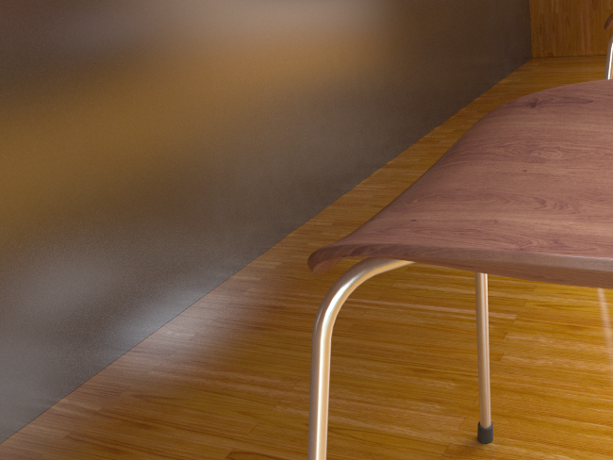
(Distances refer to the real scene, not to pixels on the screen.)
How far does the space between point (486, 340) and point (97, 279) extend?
0.59 meters

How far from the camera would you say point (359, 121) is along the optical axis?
186 centimetres

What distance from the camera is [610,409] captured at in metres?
0.94

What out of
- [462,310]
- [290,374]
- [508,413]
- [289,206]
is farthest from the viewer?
[289,206]

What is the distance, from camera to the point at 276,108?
5.13 ft

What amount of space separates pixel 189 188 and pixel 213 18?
0.29m

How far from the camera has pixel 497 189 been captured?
58 cm

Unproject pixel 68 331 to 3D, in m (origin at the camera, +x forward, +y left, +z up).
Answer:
(1.16, 0.32, -0.14)

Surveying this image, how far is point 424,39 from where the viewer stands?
2153 mm

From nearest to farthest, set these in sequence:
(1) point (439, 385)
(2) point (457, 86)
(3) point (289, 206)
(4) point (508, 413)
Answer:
1. (4) point (508, 413)
2. (1) point (439, 385)
3. (3) point (289, 206)
4. (2) point (457, 86)

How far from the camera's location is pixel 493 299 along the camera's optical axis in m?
1.24

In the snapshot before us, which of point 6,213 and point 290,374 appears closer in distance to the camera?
point 6,213

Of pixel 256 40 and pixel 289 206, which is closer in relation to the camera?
pixel 256 40

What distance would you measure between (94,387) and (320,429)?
714 millimetres

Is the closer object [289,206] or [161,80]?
[161,80]

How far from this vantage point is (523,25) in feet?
9.62

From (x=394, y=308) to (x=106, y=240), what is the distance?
43 cm

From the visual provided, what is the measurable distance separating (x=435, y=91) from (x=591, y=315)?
119 cm

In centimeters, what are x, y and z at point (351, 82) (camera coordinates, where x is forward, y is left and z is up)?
(181, -10, 32)

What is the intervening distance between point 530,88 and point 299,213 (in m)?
1.23

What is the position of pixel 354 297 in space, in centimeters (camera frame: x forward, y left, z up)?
(132, -8, -11)

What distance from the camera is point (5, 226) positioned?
3.46ft

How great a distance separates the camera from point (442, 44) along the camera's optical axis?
7.43 ft
